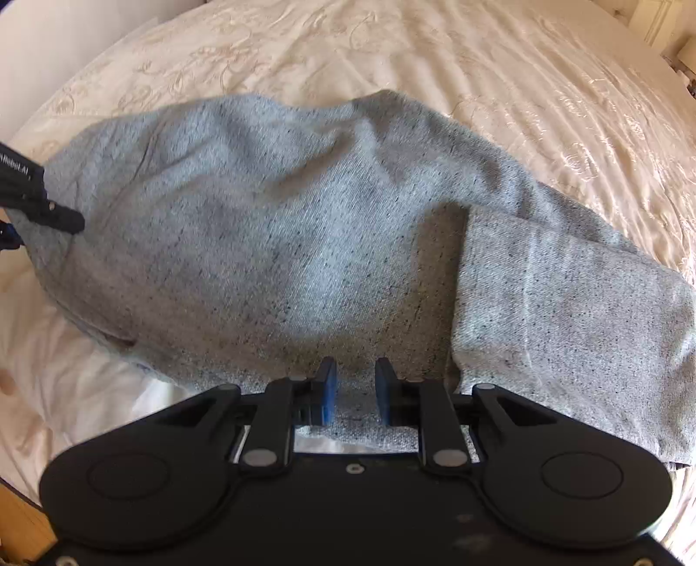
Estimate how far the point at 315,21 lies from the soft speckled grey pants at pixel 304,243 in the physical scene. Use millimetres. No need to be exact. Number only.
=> 443
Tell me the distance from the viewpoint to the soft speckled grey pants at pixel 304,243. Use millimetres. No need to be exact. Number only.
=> 196
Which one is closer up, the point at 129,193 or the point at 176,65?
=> point at 129,193
